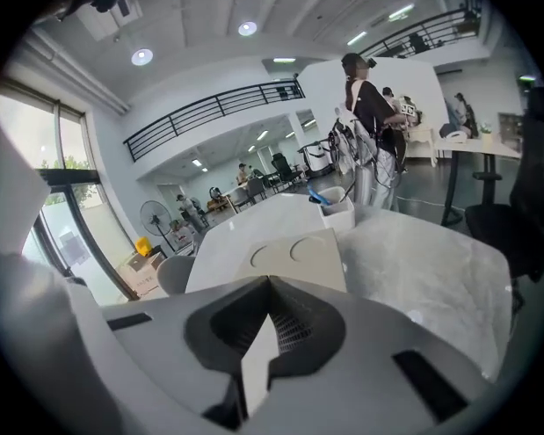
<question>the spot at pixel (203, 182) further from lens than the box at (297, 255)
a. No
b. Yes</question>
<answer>b. Yes</answer>
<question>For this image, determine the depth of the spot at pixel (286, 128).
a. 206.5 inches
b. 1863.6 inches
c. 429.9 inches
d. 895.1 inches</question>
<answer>a. 206.5 inches</answer>
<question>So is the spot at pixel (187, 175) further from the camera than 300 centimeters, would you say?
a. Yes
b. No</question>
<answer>a. Yes</answer>
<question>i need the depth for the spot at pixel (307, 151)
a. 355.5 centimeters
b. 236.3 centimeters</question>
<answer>a. 355.5 centimeters</answer>
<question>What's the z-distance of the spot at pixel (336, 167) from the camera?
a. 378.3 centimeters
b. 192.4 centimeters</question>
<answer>a. 378.3 centimeters</answer>
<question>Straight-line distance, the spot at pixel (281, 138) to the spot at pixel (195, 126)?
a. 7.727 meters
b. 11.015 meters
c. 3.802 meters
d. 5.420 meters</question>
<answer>c. 3.802 meters</answer>
